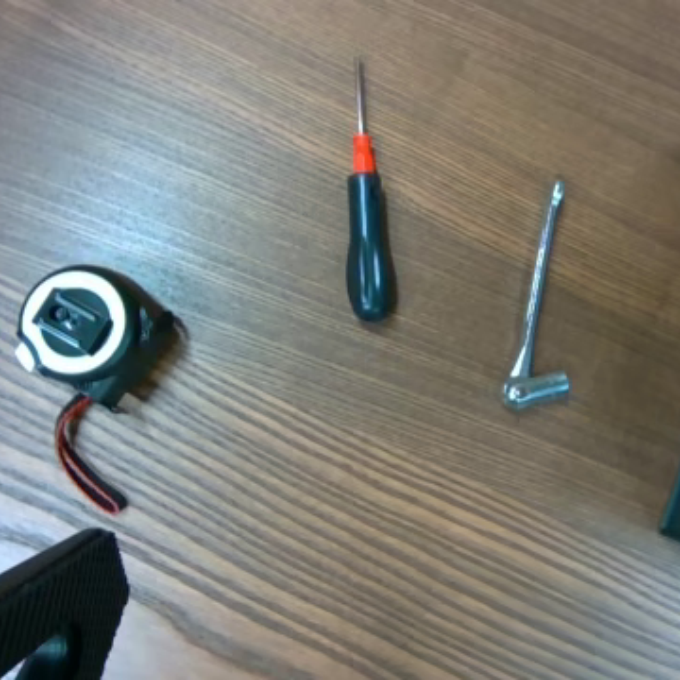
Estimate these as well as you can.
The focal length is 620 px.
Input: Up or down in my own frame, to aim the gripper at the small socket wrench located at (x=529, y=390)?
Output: down
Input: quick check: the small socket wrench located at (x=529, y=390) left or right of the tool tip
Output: right
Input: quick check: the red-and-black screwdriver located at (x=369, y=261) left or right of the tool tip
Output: left
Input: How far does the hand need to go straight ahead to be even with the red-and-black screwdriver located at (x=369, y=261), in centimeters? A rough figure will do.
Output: approximately 22 centimeters
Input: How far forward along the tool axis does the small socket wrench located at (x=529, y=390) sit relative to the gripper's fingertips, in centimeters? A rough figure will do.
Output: approximately 20 centimeters
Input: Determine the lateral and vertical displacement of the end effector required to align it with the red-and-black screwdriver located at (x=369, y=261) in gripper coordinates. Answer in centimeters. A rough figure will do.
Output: 2 centimeters left, 3 centimeters down
